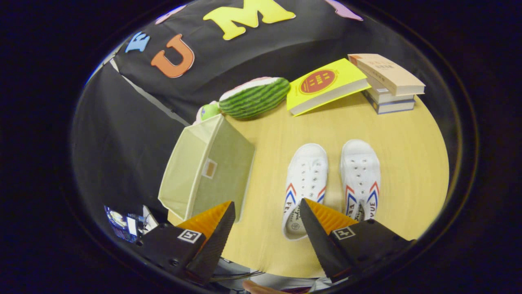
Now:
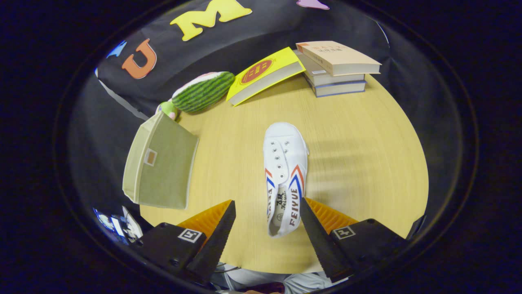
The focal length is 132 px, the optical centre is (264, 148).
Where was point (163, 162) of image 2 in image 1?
[222, 175]
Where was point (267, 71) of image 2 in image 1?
[334, 84]
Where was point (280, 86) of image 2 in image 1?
[342, 99]
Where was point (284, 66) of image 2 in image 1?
[353, 81]
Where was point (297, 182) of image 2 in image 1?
[375, 198]
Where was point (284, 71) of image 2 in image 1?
[351, 86]
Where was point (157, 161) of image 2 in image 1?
[217, 173]
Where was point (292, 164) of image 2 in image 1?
[373, 182]
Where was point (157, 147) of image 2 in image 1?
[217, 157]
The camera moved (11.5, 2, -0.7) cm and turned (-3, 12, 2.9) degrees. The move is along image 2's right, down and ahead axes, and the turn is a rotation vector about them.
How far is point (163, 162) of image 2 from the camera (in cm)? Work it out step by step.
In image 1: (222, 175)
Lens distortion: too large to triangulate
Depth by eye ≈ 26.7 cm
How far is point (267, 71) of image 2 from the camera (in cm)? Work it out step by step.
In image 1: (334, 84)
Lens distortion: too large to triangulate
Depth by eye ≈ 31.6 cm
